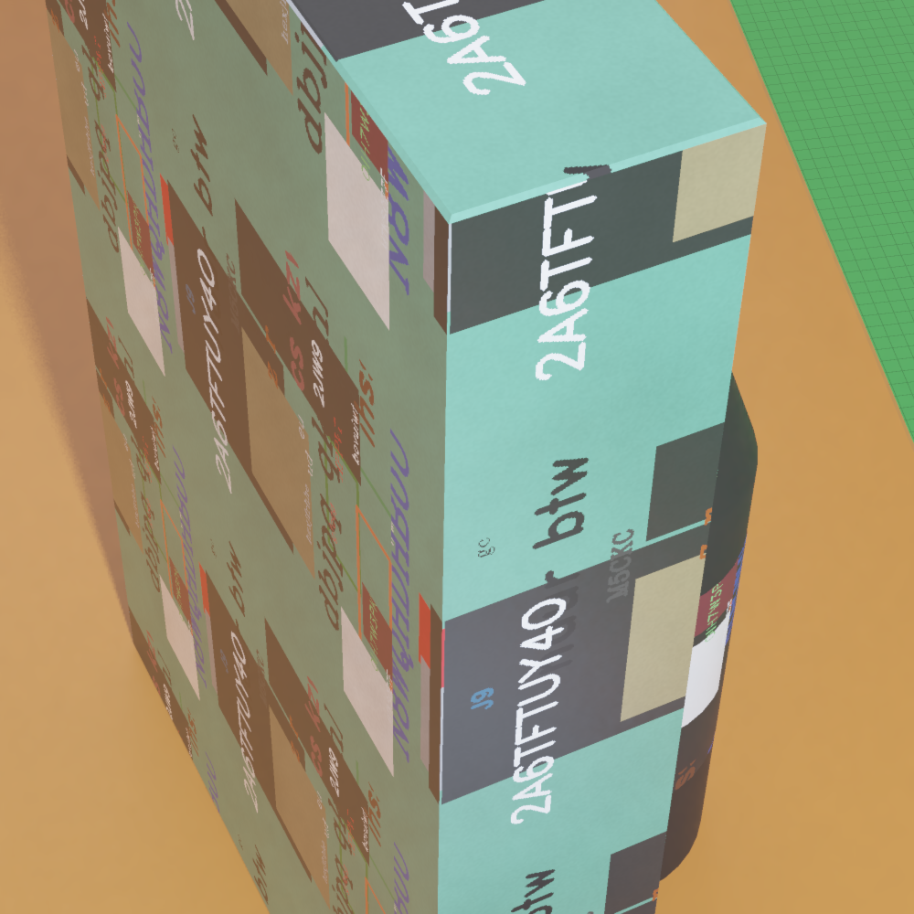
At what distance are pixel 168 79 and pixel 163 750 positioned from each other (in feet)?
0.839

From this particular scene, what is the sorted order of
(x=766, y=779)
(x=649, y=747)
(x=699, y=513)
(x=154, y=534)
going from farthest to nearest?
(x=766, y=779)
(x=154, y=534)
(x=649, y=747)
(x=699, y=513)

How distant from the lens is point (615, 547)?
0.387 m

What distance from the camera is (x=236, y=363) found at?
1.473 ft

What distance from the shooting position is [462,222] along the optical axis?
1.044 ft

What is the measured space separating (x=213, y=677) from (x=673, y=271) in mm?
254

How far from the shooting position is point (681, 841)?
0.604 metres

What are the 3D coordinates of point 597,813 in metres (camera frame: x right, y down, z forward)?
(0.026, 0.067, 0.445)

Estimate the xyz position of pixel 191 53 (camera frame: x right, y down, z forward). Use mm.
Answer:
(-46, -69, 408)

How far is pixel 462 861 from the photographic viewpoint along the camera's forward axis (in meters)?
0.434

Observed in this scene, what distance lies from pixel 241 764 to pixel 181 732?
66mm

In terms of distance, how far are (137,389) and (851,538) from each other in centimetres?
24.2

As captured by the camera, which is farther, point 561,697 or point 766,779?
point 766,779

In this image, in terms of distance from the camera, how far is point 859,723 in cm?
64.5

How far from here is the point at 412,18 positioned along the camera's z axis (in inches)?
13.64

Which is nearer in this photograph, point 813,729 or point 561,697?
point 561,697

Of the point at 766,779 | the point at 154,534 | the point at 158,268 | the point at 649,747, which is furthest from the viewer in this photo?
the point at 766,779

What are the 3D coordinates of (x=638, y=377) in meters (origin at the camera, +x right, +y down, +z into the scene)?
(0.027, -0.012, 0.359)

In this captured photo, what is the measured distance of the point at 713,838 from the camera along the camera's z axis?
61.9 cm

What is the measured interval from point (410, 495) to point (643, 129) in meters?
0.075

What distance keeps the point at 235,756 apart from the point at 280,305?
19.6 centimetres

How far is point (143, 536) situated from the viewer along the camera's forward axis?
0.594 m

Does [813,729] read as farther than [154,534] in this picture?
Yes
